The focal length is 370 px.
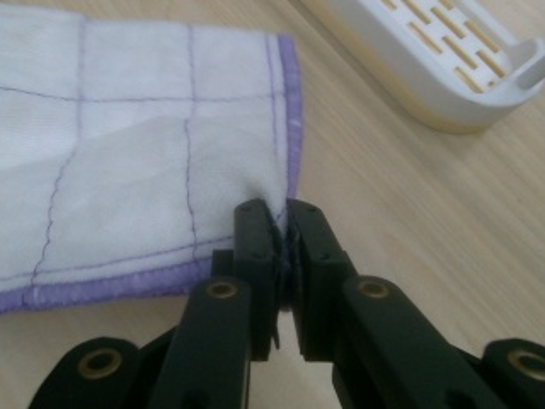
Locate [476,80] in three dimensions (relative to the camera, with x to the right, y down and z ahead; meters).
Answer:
(0.095, -0.058, 0.183)

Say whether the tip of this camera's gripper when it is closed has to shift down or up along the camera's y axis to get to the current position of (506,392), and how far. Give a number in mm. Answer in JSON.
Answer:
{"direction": "down", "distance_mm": 20}

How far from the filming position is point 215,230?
0.101 metres

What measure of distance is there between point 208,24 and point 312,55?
0.053 m

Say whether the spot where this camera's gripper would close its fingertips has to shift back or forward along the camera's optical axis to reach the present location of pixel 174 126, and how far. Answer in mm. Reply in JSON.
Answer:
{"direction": "forward", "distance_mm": 20}

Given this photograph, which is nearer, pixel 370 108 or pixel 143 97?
pixel 143 97

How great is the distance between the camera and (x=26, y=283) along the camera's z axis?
92 mm

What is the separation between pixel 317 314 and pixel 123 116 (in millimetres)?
104

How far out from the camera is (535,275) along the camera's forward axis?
17.2 cm

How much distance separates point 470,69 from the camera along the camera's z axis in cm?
18.5

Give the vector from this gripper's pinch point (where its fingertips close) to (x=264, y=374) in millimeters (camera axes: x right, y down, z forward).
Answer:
(-2, 56, 24)

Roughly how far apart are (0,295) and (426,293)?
0.152 m

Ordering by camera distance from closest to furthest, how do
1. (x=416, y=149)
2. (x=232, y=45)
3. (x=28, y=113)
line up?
1. (x=28, y=113)
2. (x=232, y=45)
3. (x=416, y=149)

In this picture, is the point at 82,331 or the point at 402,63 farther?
the point at 402,63

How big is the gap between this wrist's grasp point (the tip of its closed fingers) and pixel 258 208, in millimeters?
17

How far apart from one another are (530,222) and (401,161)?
6.5 centimetres

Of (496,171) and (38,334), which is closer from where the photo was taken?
(38,334)

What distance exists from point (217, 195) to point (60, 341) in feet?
0.264

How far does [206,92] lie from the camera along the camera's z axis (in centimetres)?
14.6

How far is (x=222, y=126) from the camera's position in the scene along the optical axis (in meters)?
0.134

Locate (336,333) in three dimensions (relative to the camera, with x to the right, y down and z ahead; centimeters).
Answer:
(1.3, 2.6, 7.6)

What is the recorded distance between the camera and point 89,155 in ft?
0.397

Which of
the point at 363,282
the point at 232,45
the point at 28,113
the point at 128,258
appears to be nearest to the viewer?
the point at 363,282

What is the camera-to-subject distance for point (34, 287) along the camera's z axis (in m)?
0.092

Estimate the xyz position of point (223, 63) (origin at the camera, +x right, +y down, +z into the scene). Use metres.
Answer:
(-0.021, -0.059, 0.155)

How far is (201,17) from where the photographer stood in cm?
17.9

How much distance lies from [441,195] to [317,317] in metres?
0.123
